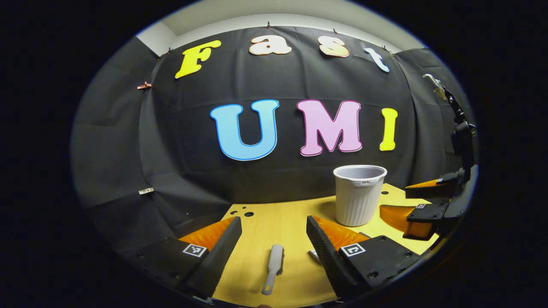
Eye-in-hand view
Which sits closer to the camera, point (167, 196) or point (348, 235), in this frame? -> point (348, 235)
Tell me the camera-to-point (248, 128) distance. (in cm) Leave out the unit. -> 64.1
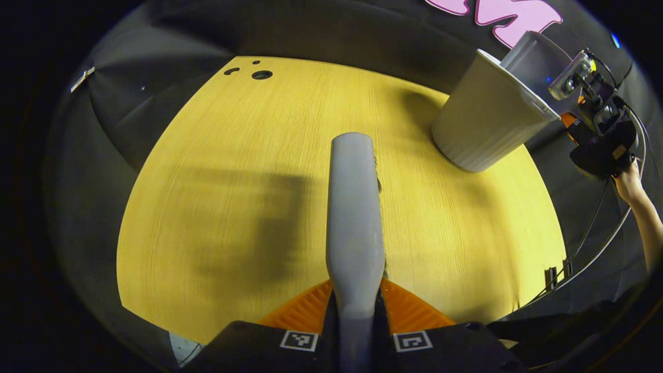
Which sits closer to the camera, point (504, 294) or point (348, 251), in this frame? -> point (348, 251)
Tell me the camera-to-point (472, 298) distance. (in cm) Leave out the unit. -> 22.9
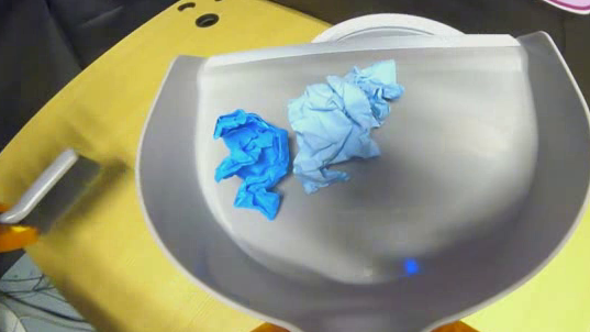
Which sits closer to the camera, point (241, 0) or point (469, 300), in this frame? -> point (469, 300)
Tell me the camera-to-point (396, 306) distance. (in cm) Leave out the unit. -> 11.5
